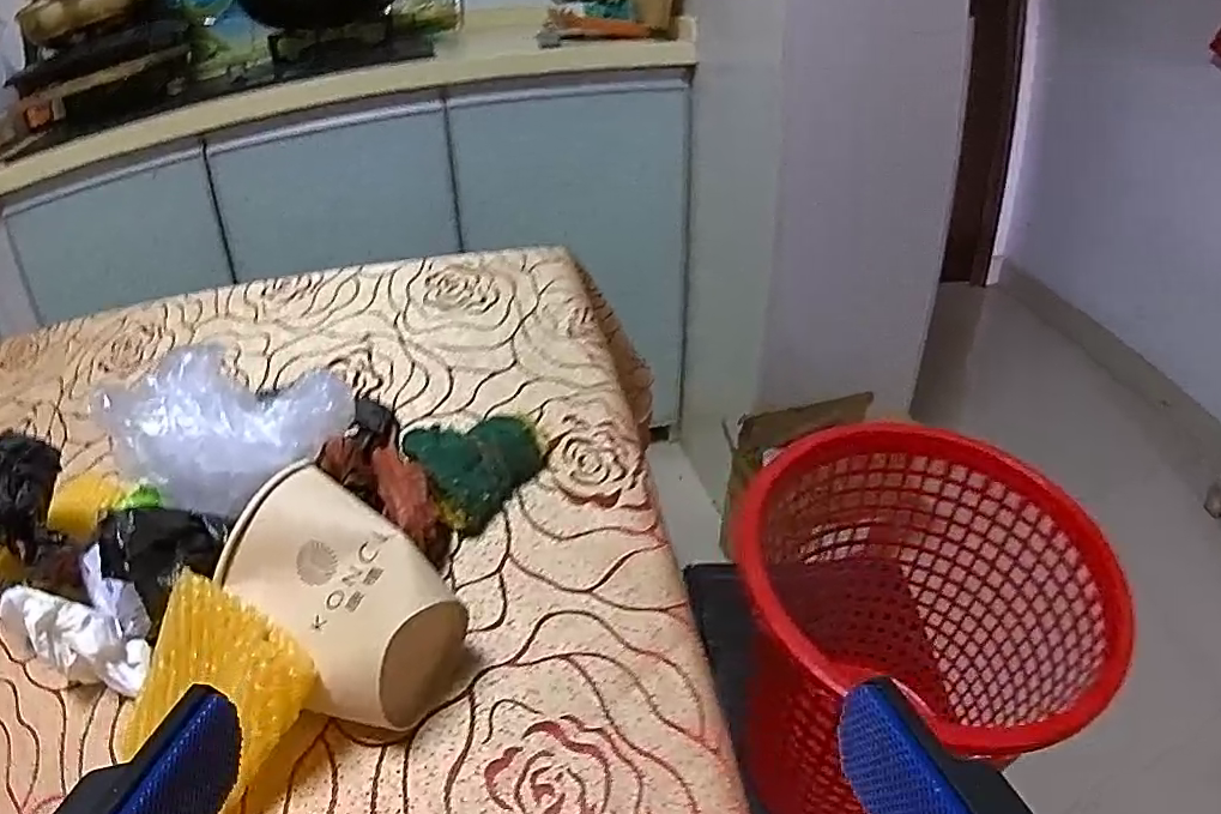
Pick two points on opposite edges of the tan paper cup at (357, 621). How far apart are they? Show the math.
Actual span ~ 9.8 cm
Edges: (253, 499), (430, 708)
Apparent span = sqrt((430 - 253)**2 + (708 - 499)**2) = 274 px
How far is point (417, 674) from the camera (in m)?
0.238
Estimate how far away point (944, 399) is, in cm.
154.2
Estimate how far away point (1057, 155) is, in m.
1.633
